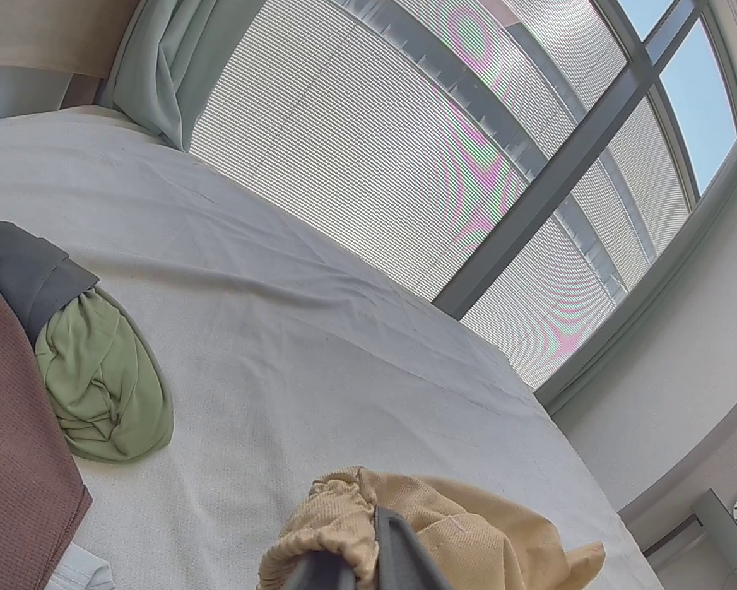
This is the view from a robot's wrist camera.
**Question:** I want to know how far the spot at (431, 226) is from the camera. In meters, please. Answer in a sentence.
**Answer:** The spot at (431, 226) is at a depth of 1.386 m.

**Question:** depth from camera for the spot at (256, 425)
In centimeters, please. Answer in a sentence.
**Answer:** The spot at (256, 425) is at a depth of 28.3 cm.

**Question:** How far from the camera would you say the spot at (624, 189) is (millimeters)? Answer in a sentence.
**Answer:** The spot at (624, 189) is at a depth of 1419 mm.

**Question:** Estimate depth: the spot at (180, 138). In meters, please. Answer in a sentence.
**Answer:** From the lens, the spot at (180, 138) is about 0.869 m away.

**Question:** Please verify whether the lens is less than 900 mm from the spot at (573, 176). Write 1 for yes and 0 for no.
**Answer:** 0

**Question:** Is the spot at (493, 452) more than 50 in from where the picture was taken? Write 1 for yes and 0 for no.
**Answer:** 0

